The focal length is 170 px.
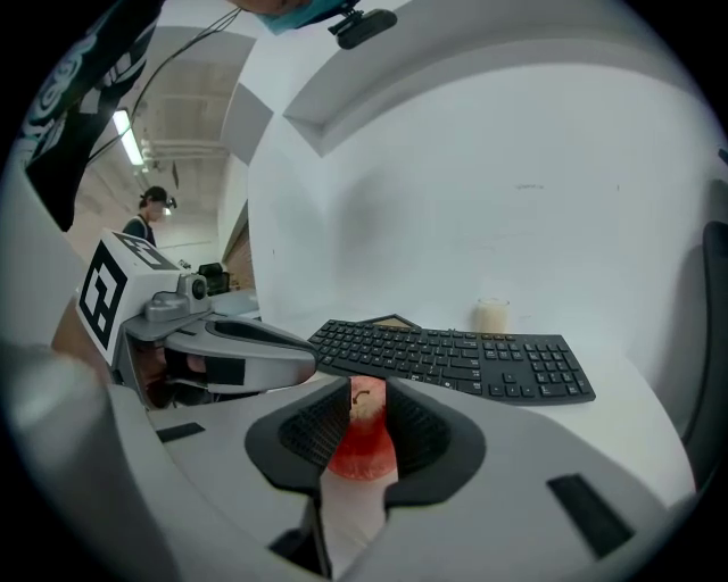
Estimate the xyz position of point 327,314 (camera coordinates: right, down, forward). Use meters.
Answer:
(-0.125, 0.072, 0.549)

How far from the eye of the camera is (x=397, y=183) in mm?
377

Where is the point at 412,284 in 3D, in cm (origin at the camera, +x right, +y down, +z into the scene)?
(11.4, -1.9, 40.9)

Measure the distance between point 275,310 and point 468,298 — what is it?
61.2 centimetres

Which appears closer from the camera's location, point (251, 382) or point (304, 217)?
point (251, 382)

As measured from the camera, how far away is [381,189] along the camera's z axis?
411 millimetres

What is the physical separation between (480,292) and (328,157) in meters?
0.649

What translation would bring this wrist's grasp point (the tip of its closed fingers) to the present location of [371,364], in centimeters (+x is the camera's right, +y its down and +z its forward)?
(1.6, 5.3, 13.4)

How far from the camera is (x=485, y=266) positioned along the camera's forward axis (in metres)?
0.289

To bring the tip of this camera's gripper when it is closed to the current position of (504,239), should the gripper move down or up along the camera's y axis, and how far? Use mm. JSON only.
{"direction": "up", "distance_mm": 150}

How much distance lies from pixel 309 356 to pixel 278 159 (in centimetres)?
65.1

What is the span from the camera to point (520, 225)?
0.755 feet

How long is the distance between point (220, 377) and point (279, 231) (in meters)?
0.528

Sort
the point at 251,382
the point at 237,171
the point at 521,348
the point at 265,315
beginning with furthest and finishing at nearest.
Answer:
the point at 237,171 → the point at 265,315 → the point at 521,348 → the point at 251,382

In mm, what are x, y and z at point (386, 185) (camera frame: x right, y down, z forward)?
(53, -275, 400)

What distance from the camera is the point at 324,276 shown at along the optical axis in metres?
0.632

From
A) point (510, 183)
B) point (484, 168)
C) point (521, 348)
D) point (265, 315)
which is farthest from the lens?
point (265, 315)

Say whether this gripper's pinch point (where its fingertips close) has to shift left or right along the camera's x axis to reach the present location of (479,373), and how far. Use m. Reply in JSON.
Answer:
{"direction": "right", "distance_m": 0.150}

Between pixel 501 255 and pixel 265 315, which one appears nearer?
pixel 501 255

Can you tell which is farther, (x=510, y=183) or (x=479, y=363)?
(x=510, y=183)

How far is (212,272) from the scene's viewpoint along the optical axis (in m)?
1.908

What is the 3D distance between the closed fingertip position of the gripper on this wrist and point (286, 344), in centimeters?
5.6

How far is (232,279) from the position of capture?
245.1 cm

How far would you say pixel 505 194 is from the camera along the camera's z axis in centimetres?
23.4

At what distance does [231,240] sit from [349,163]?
2262 mm

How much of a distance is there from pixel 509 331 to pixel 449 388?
20.6 cm

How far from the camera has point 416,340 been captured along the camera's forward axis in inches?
10.61
